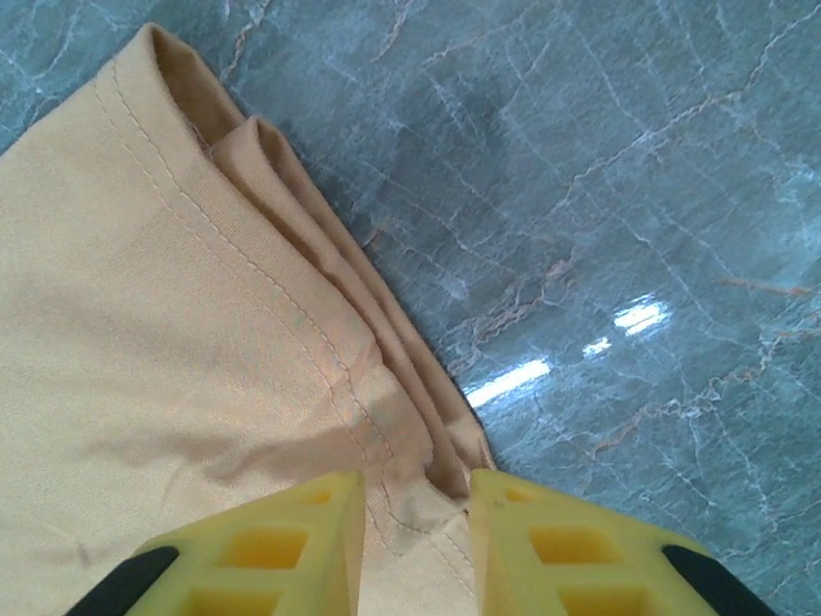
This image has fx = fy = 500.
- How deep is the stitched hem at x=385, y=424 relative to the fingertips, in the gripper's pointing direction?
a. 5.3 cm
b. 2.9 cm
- b.
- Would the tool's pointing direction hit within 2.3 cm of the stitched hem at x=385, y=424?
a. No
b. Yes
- b.
